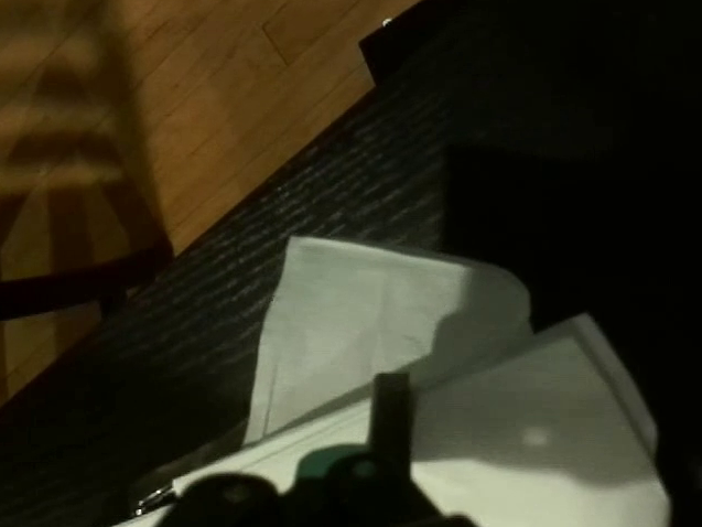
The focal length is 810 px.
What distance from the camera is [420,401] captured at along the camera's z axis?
15.5 centimetres

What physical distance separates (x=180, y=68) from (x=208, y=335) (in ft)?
3.39

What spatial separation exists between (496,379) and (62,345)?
1309 millimetres

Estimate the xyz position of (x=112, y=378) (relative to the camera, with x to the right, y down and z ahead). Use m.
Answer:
(-0.090, 0.044, 0.313)

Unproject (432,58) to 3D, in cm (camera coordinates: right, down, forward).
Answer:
(2.6, -6.4, 25.9)

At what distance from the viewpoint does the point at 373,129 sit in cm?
26.9

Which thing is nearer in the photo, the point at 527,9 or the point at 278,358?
the point at 278,358

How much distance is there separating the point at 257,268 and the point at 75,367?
9.0 centimetres

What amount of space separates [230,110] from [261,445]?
1.08 m

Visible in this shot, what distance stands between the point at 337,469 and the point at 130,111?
1.25m

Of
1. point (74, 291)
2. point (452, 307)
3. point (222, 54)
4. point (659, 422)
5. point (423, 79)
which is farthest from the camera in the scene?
point (222, 54)

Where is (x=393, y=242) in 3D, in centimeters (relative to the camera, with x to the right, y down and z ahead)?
(1.4, -0.7, 26.7)

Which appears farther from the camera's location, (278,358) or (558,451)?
(278,358)

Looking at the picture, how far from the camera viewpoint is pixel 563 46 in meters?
0.24

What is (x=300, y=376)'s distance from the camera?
19.2 cm

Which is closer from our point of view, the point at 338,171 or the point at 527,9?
the point at 527,9

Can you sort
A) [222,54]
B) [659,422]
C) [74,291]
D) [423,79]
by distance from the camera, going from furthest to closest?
[222,54] → [74,291] → [423,79] → [659,422]

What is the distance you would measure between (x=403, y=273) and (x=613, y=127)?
94mm

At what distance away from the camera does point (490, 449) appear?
153mm

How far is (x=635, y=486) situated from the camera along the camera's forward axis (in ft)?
0.49

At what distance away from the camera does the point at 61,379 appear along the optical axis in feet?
1.06

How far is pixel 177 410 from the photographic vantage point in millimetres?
302

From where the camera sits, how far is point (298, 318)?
0.641 ft
